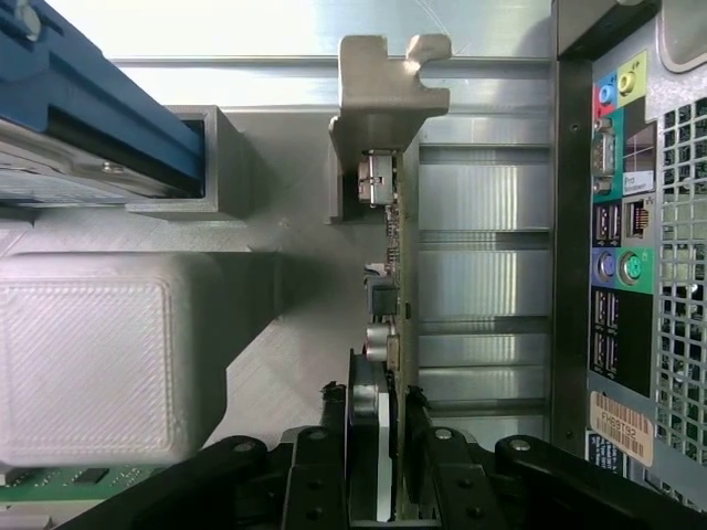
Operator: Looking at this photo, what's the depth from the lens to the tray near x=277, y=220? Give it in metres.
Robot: 0.194 m or so.
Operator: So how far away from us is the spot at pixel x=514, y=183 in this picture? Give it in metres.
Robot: It's about 0.202 m away.
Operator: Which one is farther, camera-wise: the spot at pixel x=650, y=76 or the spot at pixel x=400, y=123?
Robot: The spot at pixel x=650, y=76, it's more distant.
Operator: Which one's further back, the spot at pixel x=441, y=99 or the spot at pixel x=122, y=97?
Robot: The spot at pixel x=122, y=97 is deeper.
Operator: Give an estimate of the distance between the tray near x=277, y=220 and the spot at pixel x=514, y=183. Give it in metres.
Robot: They're about 0.110 m apart.
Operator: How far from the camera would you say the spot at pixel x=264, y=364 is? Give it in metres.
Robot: Its depth is about 0.197 m.
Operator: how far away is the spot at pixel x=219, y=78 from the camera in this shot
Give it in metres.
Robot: Around 0.197 m.
